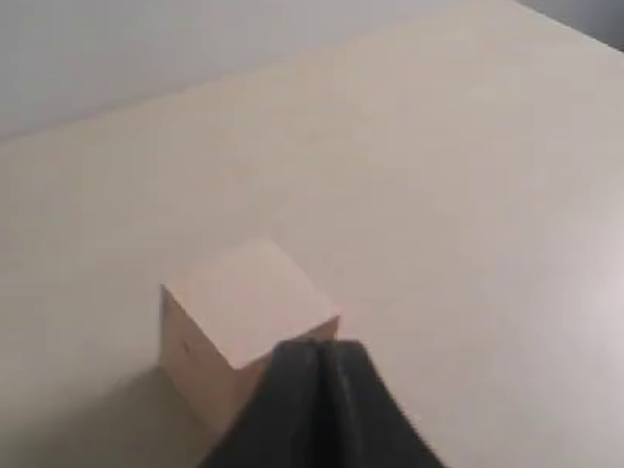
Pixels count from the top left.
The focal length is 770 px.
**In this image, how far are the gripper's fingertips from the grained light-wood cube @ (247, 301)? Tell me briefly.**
It's 0.345 m.

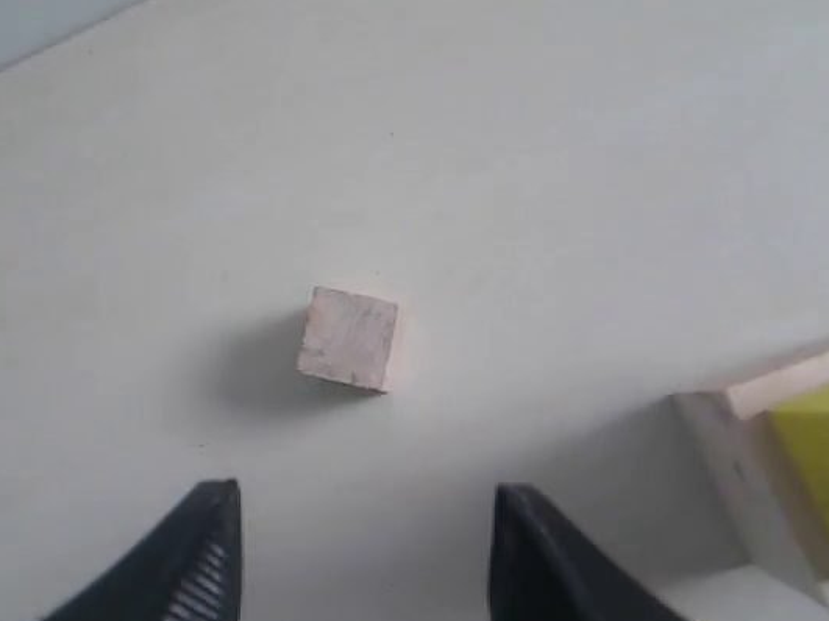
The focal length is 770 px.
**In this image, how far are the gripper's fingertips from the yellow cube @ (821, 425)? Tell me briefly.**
It's 0.165 m.

